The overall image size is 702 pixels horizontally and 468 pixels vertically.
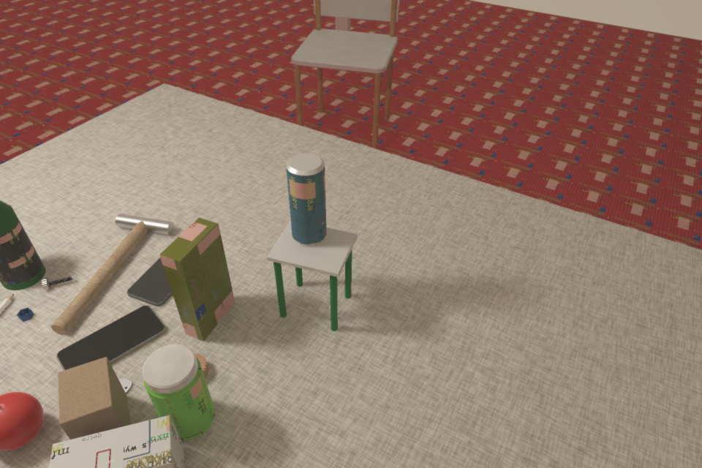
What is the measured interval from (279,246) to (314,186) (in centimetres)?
12.4

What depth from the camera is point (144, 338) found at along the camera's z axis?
2.578 ft

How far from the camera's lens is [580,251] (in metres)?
0.960

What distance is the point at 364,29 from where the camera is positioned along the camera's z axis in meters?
3.877

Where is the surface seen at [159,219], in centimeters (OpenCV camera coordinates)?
(-37.3, -2.8, 97.9)

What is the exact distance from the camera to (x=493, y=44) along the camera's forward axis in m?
3.669

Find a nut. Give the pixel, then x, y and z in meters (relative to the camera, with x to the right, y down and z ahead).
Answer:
(24,312), at (-0.537, 0.129, 0.826)

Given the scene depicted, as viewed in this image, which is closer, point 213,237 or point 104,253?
point 213,237

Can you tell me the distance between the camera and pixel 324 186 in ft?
2.314

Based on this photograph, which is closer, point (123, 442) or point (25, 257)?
point (123, 442)

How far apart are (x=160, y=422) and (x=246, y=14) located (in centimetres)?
410.0

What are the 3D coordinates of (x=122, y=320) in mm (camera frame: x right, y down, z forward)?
(-369, 140, 811)

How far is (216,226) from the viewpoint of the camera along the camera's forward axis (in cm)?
73.4

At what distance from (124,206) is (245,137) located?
0.351 m

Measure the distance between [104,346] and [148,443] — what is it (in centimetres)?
24.6

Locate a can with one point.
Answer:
(307, 198)

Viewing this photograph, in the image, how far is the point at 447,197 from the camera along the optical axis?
1.086m

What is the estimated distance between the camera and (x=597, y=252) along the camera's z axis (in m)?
0.959
